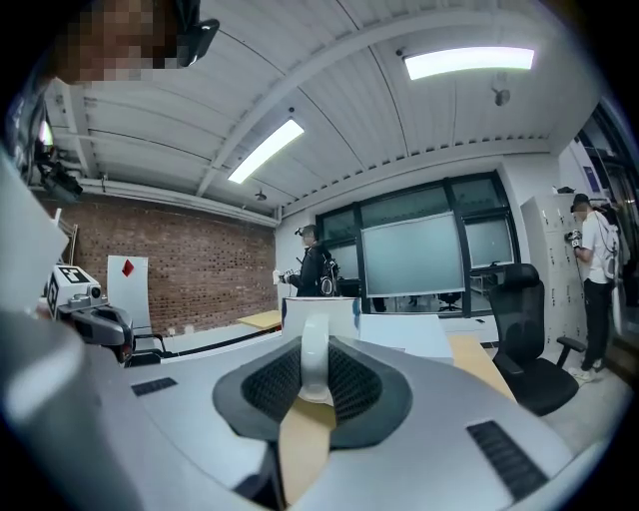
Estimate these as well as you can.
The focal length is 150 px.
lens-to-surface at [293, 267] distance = 3.41 m
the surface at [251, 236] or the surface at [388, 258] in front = the surface at [388, 258]
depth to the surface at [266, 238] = 3.56 m
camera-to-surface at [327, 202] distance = 2.89 m
